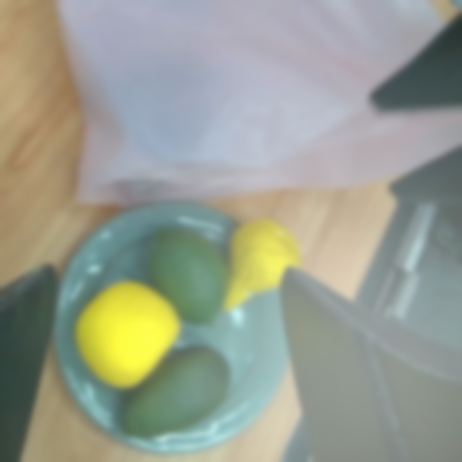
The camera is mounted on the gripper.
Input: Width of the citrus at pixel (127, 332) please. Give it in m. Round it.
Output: 0.07 m
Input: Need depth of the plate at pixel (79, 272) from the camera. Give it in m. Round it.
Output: 0.39 m
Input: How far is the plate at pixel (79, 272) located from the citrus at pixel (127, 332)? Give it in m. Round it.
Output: 0.09 m
